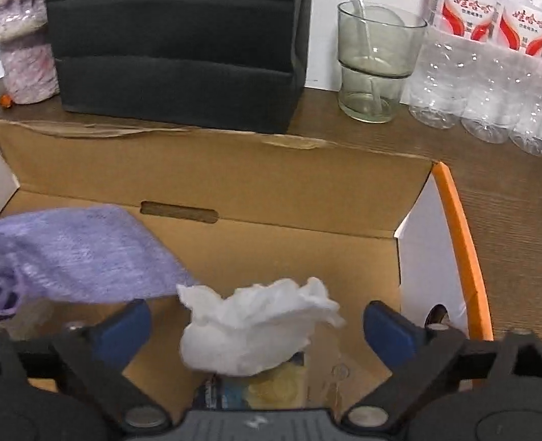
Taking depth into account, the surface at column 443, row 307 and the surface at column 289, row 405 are 8.5 cm apart.
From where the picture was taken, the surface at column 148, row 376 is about 18.0 cm away.
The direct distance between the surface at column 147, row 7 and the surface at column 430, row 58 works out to 26.5 cm.
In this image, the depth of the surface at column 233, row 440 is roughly 5.1 cm.
